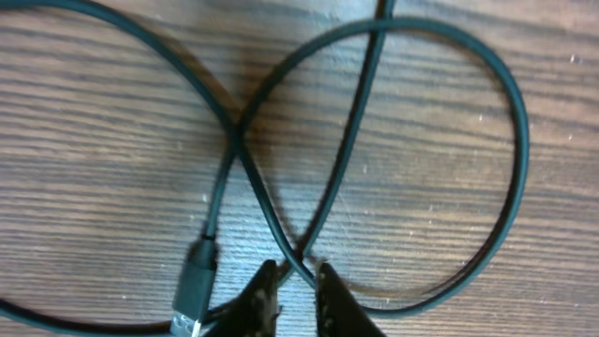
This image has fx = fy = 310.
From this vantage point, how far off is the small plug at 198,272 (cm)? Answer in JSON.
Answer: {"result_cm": 13}
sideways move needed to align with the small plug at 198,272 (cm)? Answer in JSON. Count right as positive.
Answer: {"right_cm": -4}
